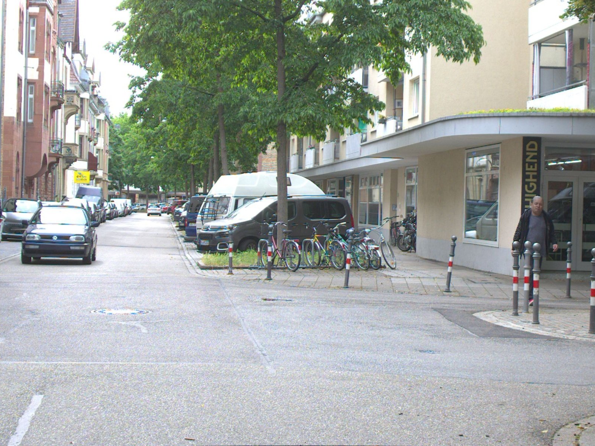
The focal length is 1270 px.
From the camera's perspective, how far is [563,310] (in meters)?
19.4

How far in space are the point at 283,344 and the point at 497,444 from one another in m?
5.18

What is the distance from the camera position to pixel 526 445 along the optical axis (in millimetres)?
8069

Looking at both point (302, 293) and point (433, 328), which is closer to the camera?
point (433, 328)

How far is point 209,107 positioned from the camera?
54.4 metres

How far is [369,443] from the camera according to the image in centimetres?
788

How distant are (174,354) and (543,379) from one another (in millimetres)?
3420

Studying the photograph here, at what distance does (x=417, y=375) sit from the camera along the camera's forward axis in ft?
36.9

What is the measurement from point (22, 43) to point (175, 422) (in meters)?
57.6

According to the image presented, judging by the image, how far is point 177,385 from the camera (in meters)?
9.96

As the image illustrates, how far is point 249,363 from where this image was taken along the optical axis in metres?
11.5

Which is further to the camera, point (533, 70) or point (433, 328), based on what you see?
point (533, 70)

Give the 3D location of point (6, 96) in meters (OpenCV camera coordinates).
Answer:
(-12.98, -5.63, 56.77)

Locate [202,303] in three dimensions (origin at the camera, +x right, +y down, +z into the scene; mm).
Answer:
(-1316, 1105, 17609)

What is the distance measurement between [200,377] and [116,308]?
246 inches

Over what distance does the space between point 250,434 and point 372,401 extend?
1.83 meters

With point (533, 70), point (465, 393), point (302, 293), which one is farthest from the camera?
point (533, 70)

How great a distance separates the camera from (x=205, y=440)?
781cm

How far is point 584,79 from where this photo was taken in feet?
112

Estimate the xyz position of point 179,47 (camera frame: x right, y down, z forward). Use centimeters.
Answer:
(-303, -449, 3283)

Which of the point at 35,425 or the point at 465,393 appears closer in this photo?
the point at 35,425

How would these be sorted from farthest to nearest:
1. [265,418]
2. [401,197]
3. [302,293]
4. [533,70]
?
[401,197] > [533,70] > [302,293] > [265,418]

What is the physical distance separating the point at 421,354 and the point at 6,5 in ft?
152
